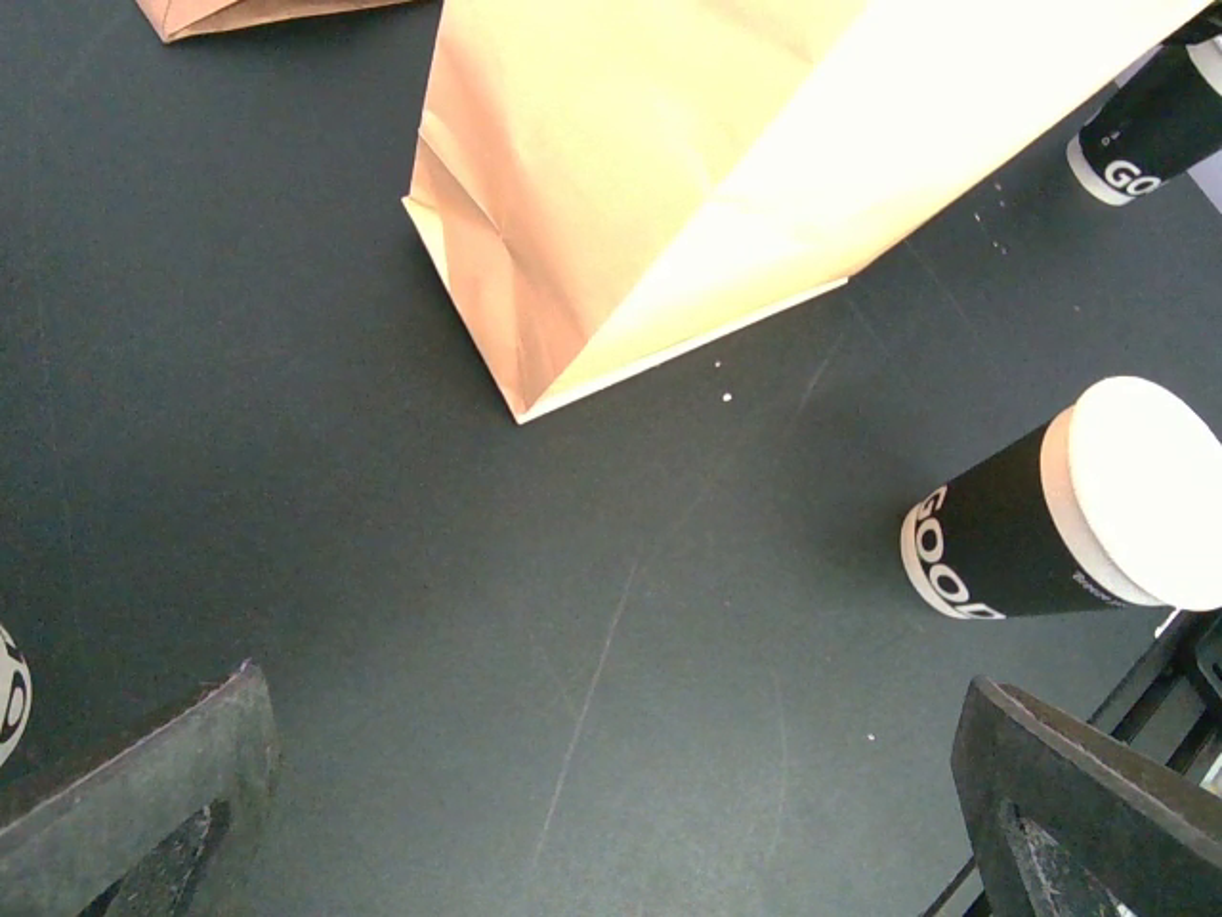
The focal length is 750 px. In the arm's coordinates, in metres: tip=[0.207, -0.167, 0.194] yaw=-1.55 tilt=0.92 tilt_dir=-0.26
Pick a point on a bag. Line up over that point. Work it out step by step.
Bag: pixel (646, 176)
Spot straight below the gripper: (434, 770)
Offset right in the picture ≈ 0.019 m
Offset up in the picture ≈ 0.132 m
Picture right, in the arm's axes = (cos(yaw), sin(yaw)) = (cos(-1.55), sin(-1.55)) = (0.021, -1.000)
Picture up, in the arm's axes = (-sin(yaw), cos(yaw)) = (1.000, 0.021)
Move = offset right · picture right + offset up · picture up = 0.019 · (0.021, -1.000) + 0.132 · (1.000, 0.021) = (0.132, -0.016) m
Goal = tip + move = (0.207, -0.167) + (0.132, -0.016) = (0.339, -0.183) m
Distance to move = √(0.132² + (-0.016)²) = 0.133 m
Already lined up (within 0.02 m)? 0.133 ≥ 0.02, so no
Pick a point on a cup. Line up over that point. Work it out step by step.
Cup: pixel (1093, 514)
Spot straight below the gripper: (434, 770)
Offset right in the picture ≈ 0.200 m
Offset up in the picture ≈ 0.081 m
Picture right, in the arm's axes = (cos(yaw), sin(yaw)) = (cos(-1.55), sin(-1.55)) = (0.021, -1.000)
Picture up, in the arm's axes = (-sin(yaw), cos(yaw)) = (1.000, 0.021)
Move = offset right · picture right + offset up · picture up = 0.200 · (0.021, -1.000) + 0.081 · (1.000, 0.021) = (0.085, -0.198) m
Goal = tip + move = (0.207, -0.167) + (0.085, -0.198) = (0.292, -0.365) m
Distance to move = √(0.085² + (-0.198)²) = 0.215 m
Already lined up (within 0.02 m)? 0.215 ≥ 0.02, so no
